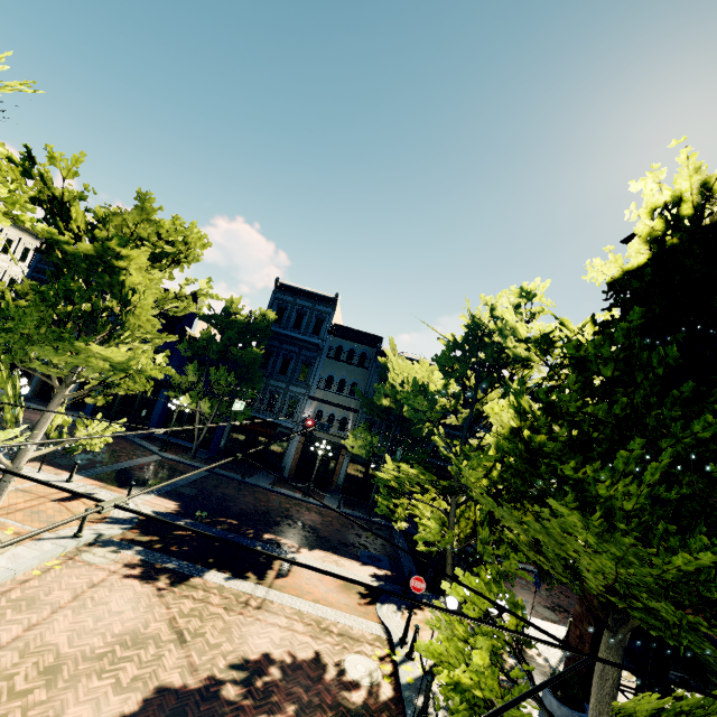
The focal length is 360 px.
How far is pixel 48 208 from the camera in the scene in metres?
8.07

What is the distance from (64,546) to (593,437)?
1353cm

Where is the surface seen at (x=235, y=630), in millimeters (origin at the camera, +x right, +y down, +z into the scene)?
(-3157, 6992, 9227)

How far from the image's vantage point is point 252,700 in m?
7.34

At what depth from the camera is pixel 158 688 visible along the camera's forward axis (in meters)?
7.00

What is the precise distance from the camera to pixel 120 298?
8.73 meters

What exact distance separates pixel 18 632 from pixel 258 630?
506 cm

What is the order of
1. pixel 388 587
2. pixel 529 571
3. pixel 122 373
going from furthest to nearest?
pixel 529 571 → pixel 388 587 → pixel 122 373

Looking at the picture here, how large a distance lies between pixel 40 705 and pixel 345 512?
1695 centimetres

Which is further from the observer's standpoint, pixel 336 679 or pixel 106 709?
pixel 336 679

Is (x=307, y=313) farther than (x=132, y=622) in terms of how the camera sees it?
Yes

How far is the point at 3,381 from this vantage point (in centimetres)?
878

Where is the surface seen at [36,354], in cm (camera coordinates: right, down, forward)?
(-742, -9, 826)

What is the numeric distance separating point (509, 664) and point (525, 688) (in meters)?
8.88

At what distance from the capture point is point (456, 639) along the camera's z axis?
5746 millimetres

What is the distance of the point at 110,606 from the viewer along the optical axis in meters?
8.75

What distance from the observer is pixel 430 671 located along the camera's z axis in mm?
9641

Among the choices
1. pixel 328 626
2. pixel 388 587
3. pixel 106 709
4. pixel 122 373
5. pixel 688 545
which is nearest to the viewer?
pixel 688 545

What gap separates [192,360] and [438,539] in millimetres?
23870

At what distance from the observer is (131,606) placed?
29.4ft

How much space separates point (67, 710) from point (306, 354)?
76.3 ft

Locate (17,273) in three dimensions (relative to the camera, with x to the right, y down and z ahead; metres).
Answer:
(-29.80, -7.39, 31.31)
